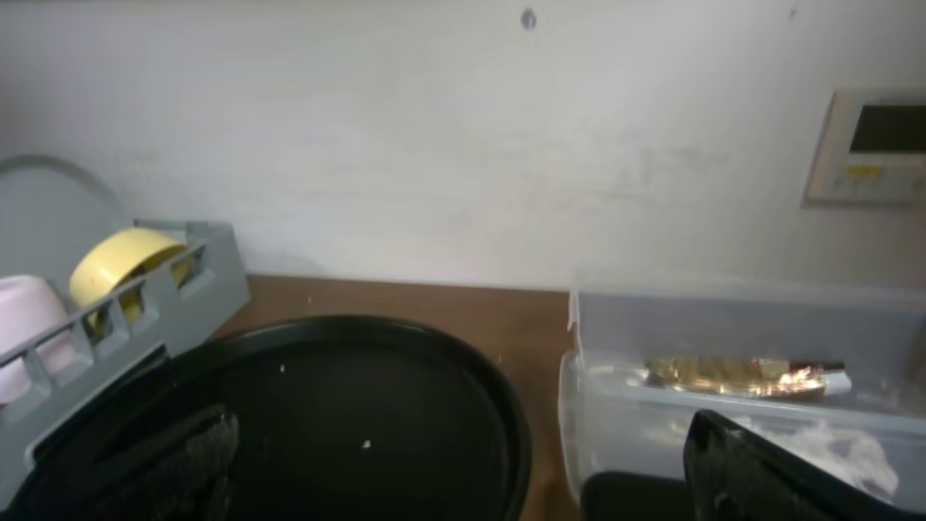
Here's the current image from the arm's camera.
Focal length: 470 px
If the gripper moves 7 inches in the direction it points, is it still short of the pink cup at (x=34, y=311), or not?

Yes

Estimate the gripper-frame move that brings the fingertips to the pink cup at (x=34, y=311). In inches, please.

Left 13.7 inches; down 4.9 inches; forward 10.0 inches

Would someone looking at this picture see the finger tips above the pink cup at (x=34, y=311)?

No

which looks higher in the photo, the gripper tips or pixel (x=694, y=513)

The gripper tips

